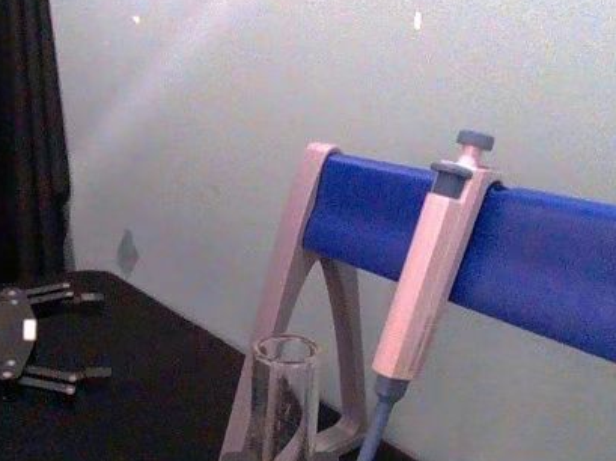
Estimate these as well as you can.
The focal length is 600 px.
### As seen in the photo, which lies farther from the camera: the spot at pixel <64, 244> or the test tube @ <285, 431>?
the spot at pixel <64, 244>

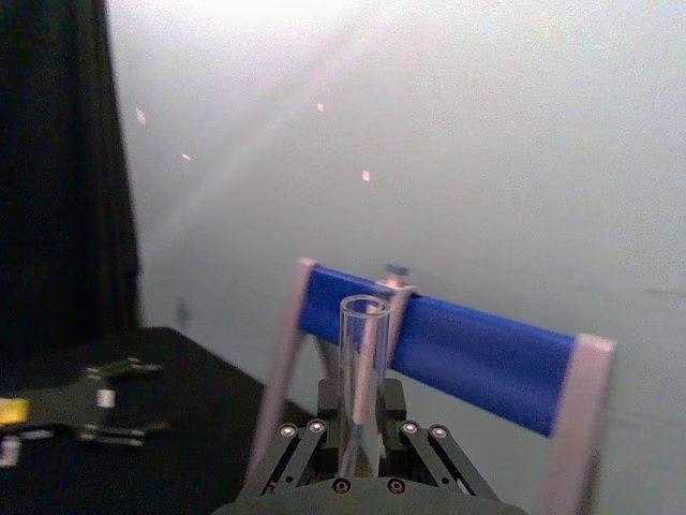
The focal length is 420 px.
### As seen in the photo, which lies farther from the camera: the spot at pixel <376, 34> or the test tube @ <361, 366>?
the spot at pixel <376, 34>

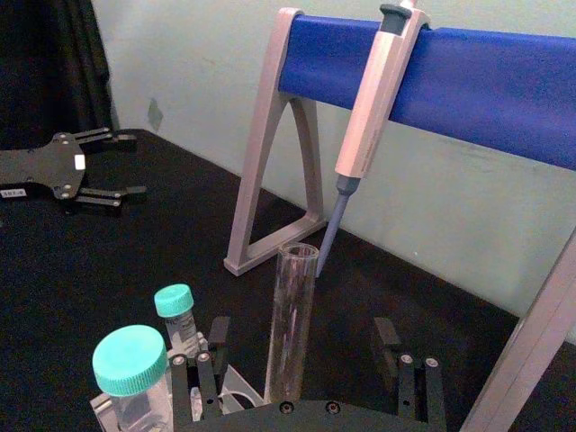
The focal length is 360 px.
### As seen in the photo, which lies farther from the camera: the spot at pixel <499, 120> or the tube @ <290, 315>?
the spot at pixel <499, 120>

